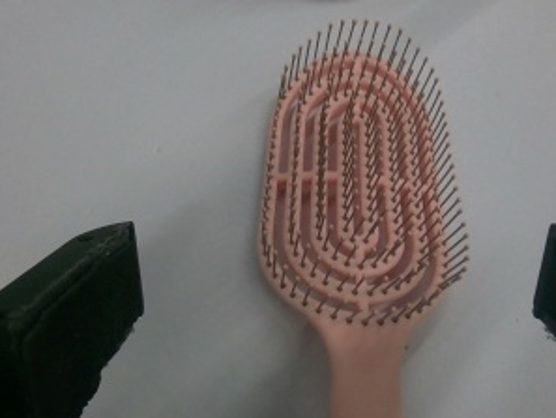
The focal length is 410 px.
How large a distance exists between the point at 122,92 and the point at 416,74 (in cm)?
14.3

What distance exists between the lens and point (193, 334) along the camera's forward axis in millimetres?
144

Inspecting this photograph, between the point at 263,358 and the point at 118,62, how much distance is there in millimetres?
154

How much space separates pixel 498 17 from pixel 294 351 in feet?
0.702

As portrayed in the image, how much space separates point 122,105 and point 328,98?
0.094 m

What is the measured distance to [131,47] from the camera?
205 millimetres

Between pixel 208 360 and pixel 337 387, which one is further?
pixel 208 360

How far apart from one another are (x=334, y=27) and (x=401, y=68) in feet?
0.142

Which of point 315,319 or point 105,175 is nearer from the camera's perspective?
point 315,319

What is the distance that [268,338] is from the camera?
14.4cm

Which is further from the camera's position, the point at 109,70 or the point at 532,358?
the point at 109,70

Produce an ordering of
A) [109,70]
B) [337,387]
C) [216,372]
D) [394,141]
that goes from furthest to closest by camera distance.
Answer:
[109,70], [394,141], [216,372], [337,387]

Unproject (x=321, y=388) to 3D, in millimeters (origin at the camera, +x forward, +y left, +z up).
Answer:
(137, -15, -61)

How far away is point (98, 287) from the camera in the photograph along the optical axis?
7.6 centimetres

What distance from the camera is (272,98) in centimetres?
19.3

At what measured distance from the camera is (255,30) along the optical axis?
0.212m

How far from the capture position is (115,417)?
133 mm

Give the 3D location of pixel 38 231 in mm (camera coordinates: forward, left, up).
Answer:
(161, 92, -9)

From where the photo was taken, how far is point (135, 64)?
0.200 meters

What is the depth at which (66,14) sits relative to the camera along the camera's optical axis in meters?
0.215

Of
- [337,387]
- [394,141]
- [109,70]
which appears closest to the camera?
[337,387]

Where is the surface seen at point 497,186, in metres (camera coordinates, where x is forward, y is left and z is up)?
(0.173, -0.097, 0.010)
